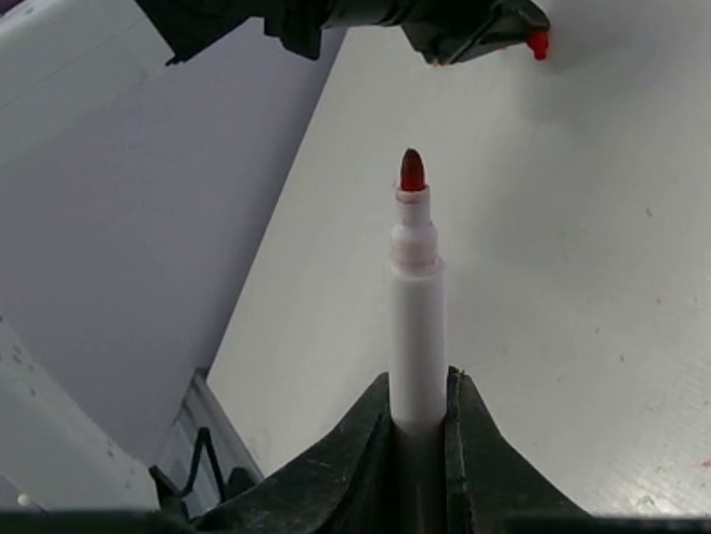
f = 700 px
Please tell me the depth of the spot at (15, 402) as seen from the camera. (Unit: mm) 448mm
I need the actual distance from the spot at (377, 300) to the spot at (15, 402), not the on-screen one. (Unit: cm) 28.1cm
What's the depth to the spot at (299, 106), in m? 0.844m
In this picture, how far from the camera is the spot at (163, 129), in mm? 789mm
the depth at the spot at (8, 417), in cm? 45.1cm
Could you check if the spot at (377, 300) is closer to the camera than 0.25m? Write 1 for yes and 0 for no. 0
